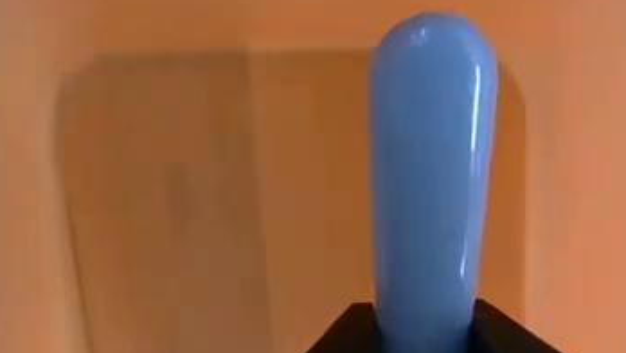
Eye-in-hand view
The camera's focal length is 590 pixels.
lens-to-purple-blue handle near column 434, row 173 distance (centimeters): 8.0
Vertical direction from the gripper's centerline to the purple-blue handle near column 434, row 173 in wrist view: up
